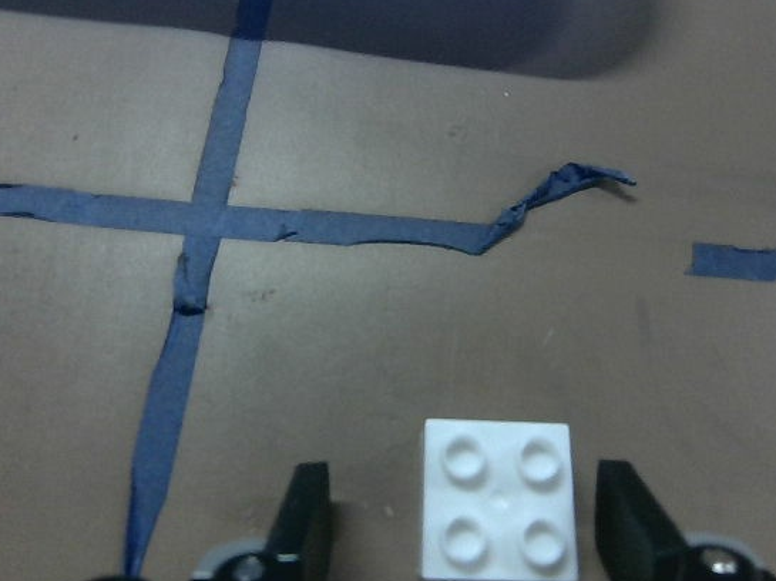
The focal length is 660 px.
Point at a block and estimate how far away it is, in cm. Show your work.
Location: (497, 477)
Edges: (423, 499), (572, 503)
Apparent size = √((572 − 423)² + (503 − 499)²) = 149 px
Physical size ≈ 3.2 cm
Distance from the camera = focal length × physical size ÷ apparent size = 660 × 3.2 ÷ 149 = 14.2 cm
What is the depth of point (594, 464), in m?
0.164
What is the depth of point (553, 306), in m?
0.180
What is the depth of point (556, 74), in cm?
21.0
